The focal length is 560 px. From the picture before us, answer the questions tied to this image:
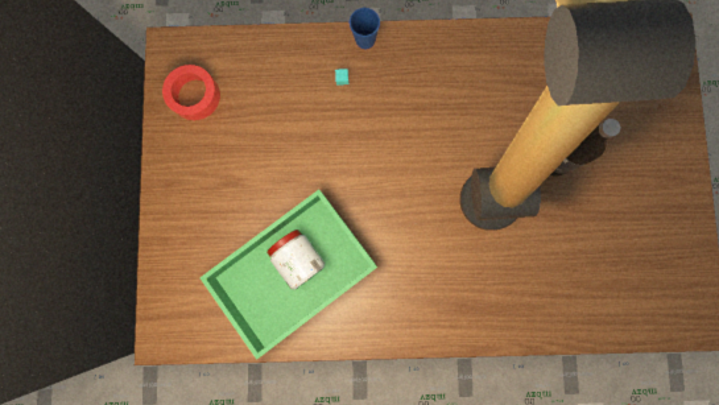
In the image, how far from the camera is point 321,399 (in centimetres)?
177.6

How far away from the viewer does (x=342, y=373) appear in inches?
70.14

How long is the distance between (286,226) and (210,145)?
0.251 m

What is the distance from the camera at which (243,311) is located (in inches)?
47.70

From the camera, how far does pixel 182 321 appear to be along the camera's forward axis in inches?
47.90

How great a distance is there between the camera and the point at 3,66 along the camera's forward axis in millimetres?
948

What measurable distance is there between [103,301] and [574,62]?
45.44 inches

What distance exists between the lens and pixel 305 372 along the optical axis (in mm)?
1786

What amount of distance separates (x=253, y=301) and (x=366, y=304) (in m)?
0.240

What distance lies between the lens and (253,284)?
1217 mm

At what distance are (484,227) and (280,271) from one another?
0.437 m

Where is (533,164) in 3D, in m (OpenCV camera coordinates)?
(0.253, -0.055, 0.804)

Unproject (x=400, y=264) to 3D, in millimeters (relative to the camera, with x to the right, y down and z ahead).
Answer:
(88, 134, 1214)

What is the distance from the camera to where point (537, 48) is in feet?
4.116

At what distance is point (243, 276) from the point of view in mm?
1219

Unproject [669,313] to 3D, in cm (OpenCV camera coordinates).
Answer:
(66.0, 23.6, 118.6)
